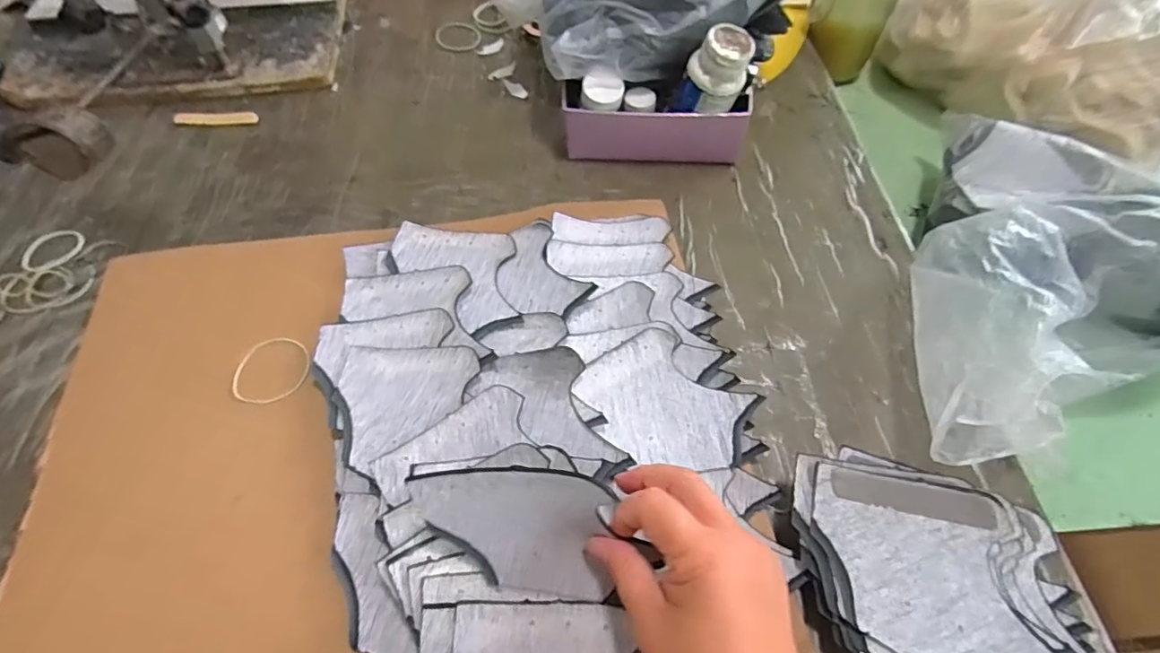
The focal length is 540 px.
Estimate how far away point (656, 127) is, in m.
0.49
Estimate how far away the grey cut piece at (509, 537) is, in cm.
29.2
